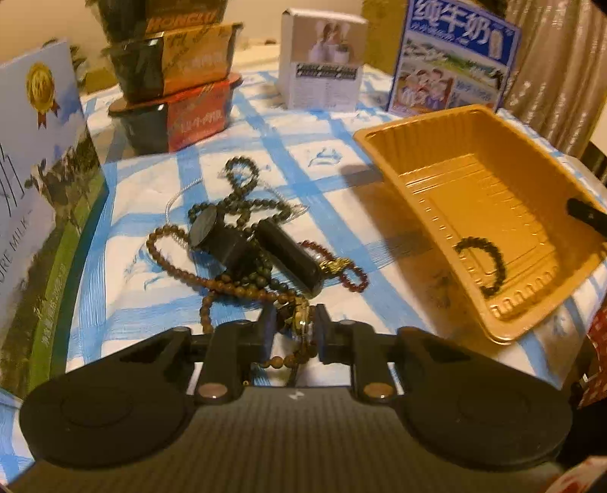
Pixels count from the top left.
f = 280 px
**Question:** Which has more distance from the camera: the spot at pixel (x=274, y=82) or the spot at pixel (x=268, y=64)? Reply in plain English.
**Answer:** The spot at pixel (x=268, y=64).

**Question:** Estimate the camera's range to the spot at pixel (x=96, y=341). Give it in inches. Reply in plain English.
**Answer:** That's 6.6 inches.

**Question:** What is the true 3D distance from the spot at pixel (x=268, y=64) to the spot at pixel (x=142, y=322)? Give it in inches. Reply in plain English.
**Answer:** roughly 31.6 inches

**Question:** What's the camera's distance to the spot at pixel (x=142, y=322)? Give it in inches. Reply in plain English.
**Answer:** Somewhere near 7.3 inches.

